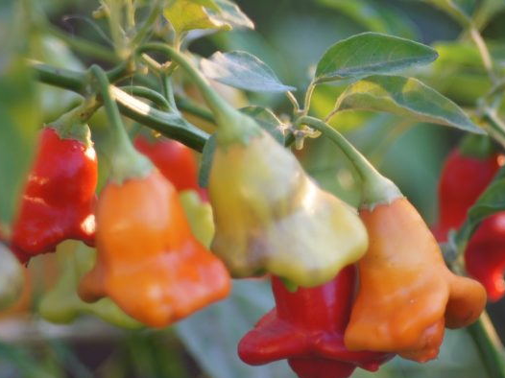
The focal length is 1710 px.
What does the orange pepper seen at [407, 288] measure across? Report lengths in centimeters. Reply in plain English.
Around 4.8 cm, I'd say.
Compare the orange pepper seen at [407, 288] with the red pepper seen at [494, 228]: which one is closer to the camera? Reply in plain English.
Pretty sure it's the orange pepper.
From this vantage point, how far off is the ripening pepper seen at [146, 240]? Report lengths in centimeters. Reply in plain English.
About 47.3 cm from the camera.
